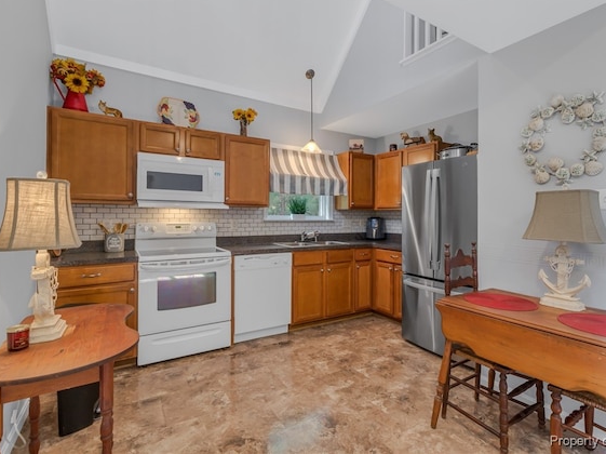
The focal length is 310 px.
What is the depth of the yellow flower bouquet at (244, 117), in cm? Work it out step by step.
Opposite edges: (232, 115), (257, 115)
Real span ≈ 30.7 cm
Span in pixels = 257 − 232 = 25 px
Depth = focal length × real span ÷ span in pixels = 310 × 30.7 ÷ 25 = 380.7 cm
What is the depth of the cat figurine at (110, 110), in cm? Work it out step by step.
Opposite edges: (98, 103), (123, 117)
Real span ≈ 28.2 cm
Span in pixels = √((123 − 98)² + (117 − 103)²) = 29 px
Depth = focal length × real span ÷ span in pixels = 310 × 28.2 ÷ 29 = 301.4 cm
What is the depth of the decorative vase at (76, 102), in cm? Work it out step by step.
Opposite edges: (62, 104), (88, 109)
Real span ≈ 23.8 cm
Span in pixels = √((88 − 62)² + (109 − 104)²) = 26 px
Depth = focal length × real span ÷ span in pixels = 310 × 23.8 ÷ 26 = 283.8 cm
